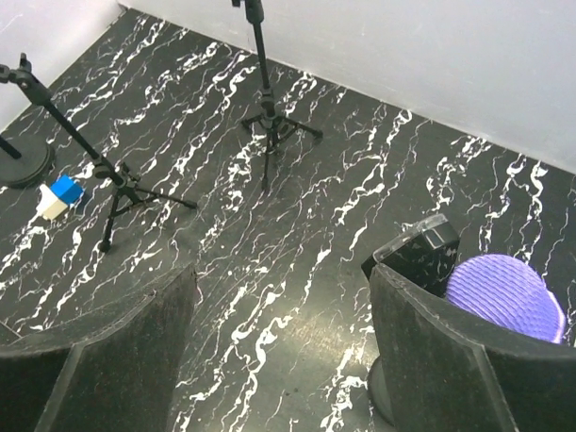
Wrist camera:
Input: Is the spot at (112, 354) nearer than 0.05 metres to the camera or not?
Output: no
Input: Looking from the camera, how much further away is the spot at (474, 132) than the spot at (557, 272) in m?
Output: 0.115 metres
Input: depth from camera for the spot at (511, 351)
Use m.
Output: 0.063 metres
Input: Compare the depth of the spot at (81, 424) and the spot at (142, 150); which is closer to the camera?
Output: the spot at (81, 424)
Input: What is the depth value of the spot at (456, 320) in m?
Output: 0.089 metres
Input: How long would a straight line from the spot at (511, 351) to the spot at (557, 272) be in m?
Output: 0.648 metres
